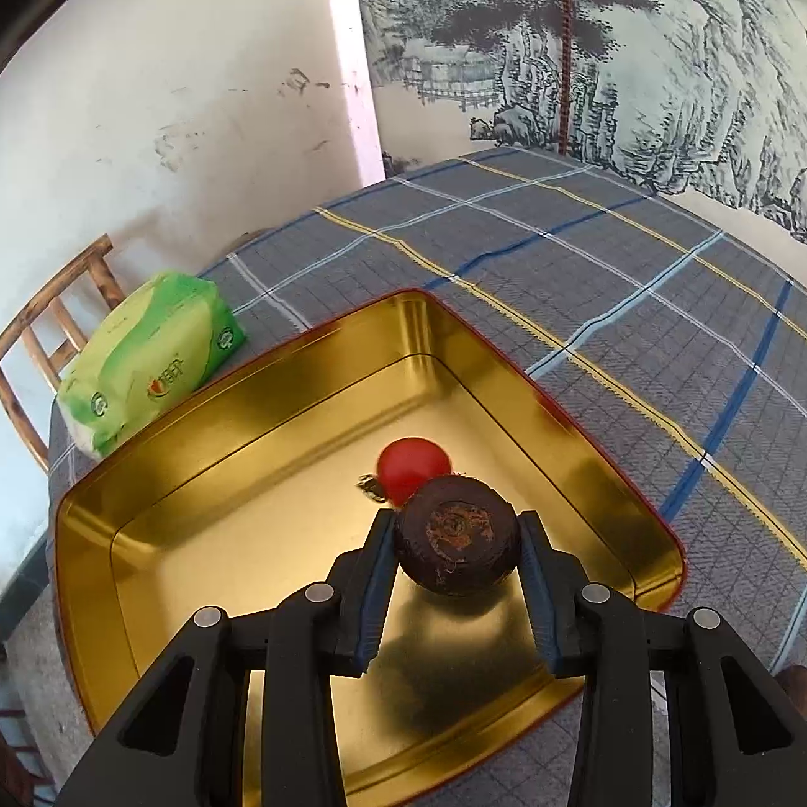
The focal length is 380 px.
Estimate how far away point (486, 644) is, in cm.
13.4
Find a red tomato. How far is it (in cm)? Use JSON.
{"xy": [410, 460], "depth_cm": 15.6}
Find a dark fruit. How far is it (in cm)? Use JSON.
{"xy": [455, 531], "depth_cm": 10.5}
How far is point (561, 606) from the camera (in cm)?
7.6
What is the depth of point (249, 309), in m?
0.26
